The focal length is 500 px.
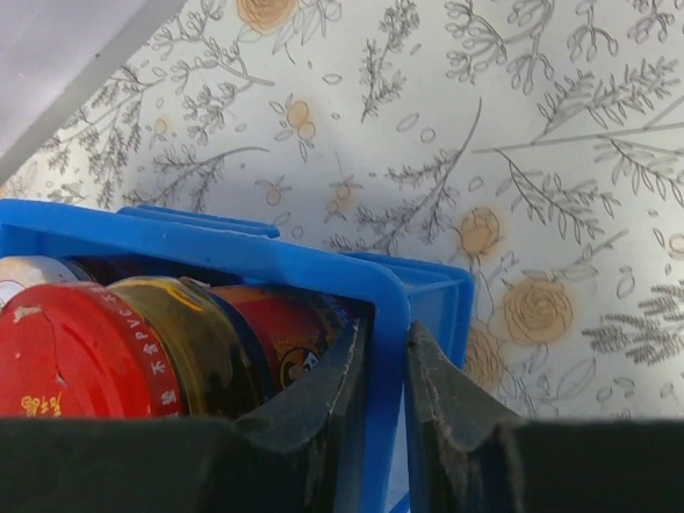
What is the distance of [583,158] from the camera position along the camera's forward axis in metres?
0.18

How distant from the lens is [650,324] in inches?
6.80

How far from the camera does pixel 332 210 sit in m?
0.24

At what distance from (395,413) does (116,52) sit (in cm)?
28.7

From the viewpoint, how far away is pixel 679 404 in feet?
0.55

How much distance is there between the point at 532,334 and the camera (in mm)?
194

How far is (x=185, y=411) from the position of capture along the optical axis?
11.1 centimetres

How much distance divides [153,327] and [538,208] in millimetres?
146

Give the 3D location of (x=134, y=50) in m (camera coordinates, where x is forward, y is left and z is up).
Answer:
(0.306, 0.120, 0.120)

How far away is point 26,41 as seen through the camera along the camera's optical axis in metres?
0.31

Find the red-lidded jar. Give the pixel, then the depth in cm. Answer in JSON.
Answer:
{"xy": [67, 358], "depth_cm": 11.3}

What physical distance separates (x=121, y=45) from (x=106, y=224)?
0.20m

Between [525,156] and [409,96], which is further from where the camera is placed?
[409,96]

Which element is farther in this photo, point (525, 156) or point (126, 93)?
point (126, 93)

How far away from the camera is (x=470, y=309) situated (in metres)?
0.19

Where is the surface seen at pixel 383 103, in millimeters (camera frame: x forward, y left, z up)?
(226, -19, 68)

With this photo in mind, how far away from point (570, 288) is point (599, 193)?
3.8 cm

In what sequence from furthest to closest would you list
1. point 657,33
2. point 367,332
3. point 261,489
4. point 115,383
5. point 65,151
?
point 65,151 > point 657,33 > point 367,332 > point 115,383 > point 261,489
